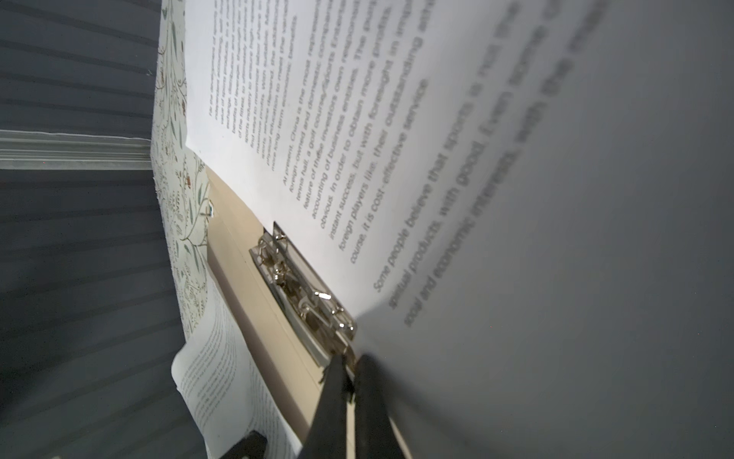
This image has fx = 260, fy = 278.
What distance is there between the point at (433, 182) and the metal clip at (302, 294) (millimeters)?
Around 81mm.
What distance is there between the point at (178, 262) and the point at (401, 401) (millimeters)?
Around 453mm.
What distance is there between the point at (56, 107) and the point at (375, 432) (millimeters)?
Around 641mm.
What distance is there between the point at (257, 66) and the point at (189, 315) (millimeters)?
Around 414mm.
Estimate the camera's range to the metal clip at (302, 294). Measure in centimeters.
Around 12.1cm.
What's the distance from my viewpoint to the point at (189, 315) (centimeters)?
Around 41.1cm.
